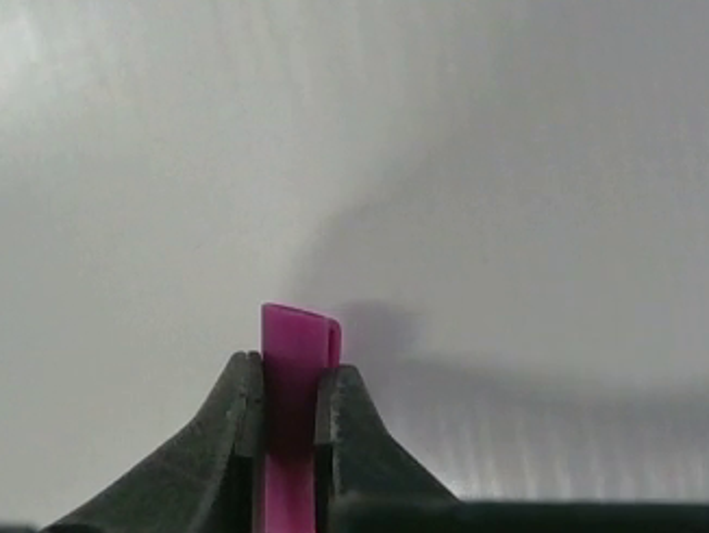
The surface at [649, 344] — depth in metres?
0.154 meters

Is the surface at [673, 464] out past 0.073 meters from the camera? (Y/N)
Y

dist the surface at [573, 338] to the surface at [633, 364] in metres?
0.012 meters

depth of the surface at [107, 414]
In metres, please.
0.177 meters

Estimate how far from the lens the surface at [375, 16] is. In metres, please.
0.154 meters

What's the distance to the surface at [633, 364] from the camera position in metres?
0.155 meters

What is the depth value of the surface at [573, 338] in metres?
0.156 meters

